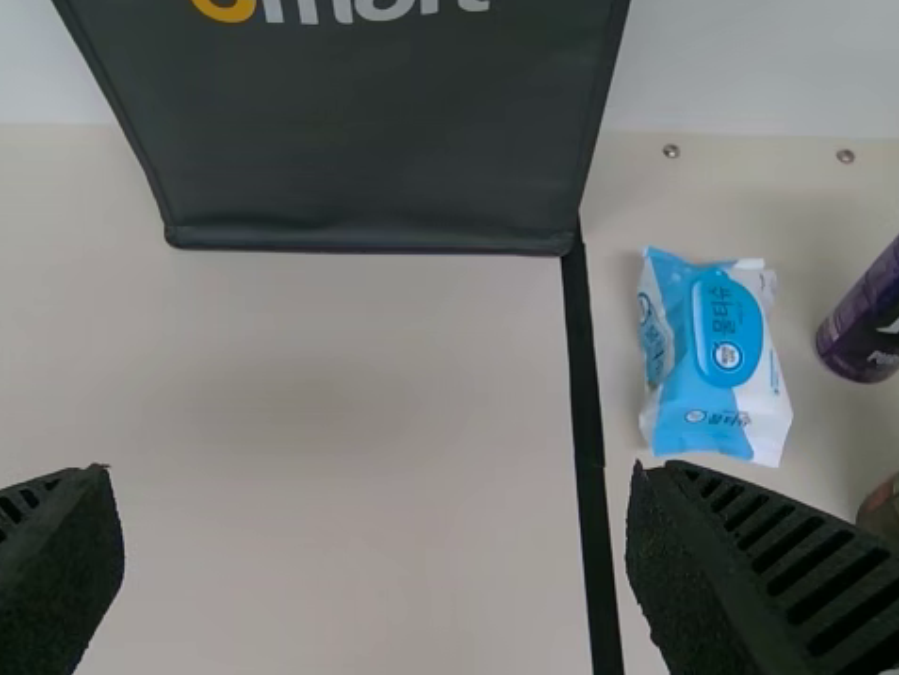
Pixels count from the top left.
1. Whats the length of the blue-and-white wipes pack
1. 12.1 cm 2. 25.3 cm 3. 53.1 cm 4. 5.7 cm
1
2. will need to grip the blue-and-white wipes pack, how wide is it
1. 1.2 cm 2. 7.9 cm 3. 4.2 cm 4. 2.2 cm
2
3. camera to the blue-and-white wipes pack distance pls
1. 44.1 cm 2. 22.1 cm 3. 87.9 cm 4. 175.5 cm
1
